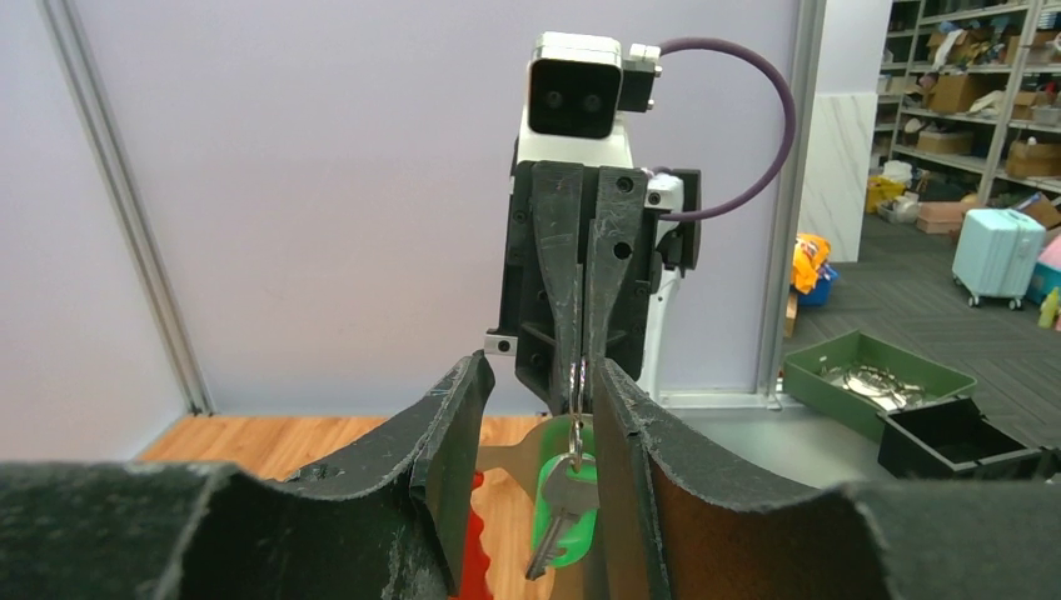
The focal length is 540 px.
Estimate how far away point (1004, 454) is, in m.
0.629
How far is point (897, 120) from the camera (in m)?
5.536
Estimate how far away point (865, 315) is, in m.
3.049
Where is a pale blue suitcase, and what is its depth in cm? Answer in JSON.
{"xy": [997, 250], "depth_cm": 298.2}
